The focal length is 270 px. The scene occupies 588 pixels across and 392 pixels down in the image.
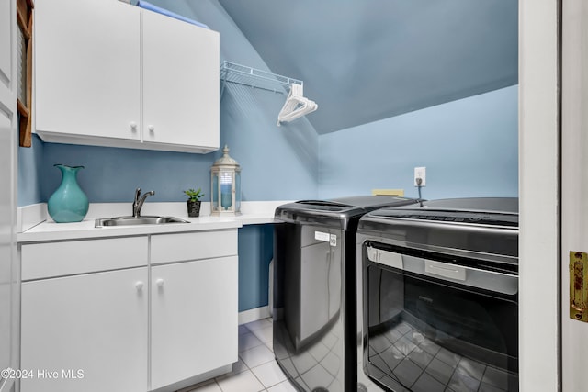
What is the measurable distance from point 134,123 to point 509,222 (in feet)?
5.83

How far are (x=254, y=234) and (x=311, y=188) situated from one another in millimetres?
736

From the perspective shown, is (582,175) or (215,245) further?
(215,245)

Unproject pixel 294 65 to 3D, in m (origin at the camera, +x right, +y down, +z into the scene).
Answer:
(0.00, -1.06, 2.22)

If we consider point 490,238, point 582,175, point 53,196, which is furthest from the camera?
point 53,196

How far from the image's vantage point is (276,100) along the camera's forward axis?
244cm

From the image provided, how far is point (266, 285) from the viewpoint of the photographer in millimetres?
2365

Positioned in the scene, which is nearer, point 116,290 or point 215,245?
point 116,290

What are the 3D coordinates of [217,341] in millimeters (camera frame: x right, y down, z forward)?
(-432, 818, 1541)

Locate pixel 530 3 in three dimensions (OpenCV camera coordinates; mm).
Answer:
(374, -305, 433)

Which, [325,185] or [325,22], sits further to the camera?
[325,185]

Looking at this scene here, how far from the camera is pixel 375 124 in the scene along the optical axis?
2.18 metres

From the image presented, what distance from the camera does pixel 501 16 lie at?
4.09 ft

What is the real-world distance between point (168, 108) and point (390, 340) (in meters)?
1.68

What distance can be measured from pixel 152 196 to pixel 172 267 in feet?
2.30

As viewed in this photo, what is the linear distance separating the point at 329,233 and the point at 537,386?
860mm

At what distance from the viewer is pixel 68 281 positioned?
1177mm

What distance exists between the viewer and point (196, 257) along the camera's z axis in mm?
1484

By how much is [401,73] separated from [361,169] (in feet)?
2.56

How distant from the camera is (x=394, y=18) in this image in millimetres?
1509

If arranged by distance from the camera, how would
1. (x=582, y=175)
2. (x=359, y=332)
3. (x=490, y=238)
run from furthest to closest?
1. (x=359, y=332)
2. (x=490, y=238)
3. (x=582, y=175)

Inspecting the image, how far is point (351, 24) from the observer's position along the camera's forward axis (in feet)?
5.52

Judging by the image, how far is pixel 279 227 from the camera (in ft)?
5.44
